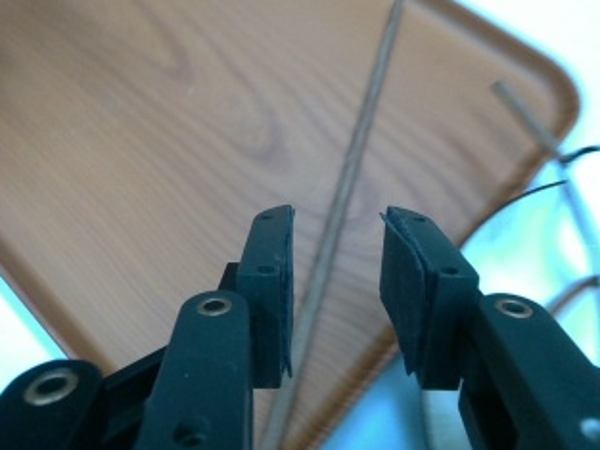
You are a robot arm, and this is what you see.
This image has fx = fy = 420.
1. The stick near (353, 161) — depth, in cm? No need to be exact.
about 20 cm
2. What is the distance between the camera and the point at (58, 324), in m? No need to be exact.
about 0.16 m
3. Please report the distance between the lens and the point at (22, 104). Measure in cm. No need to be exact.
about 21 cm
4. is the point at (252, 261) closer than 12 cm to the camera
yep
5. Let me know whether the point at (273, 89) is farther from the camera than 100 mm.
yep
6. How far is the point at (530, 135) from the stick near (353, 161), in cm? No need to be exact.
about 10 cm
